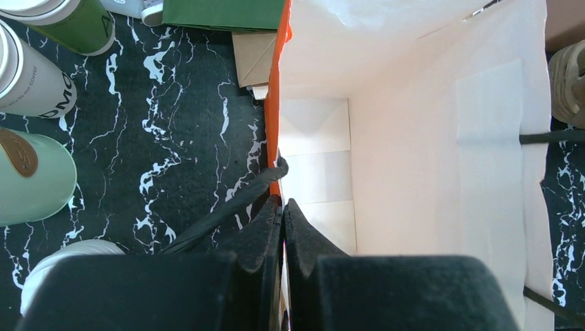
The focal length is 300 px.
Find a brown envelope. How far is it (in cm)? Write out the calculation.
Position in the image: (252, 43)
Opposite edges: (254, 32), (254, 85)
Apparent size = 85 − 32 = 53 px
Actual size ≈ 6.5 cm
Depth = focal length × actual size ÷ apparent size = 300 × 6.5 ÷ 53 = 36.8 cm
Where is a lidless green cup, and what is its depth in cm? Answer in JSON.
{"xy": [74, 21], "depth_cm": 29.5}
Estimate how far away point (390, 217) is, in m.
0.289
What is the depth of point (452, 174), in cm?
22.0
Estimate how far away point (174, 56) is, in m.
0.386
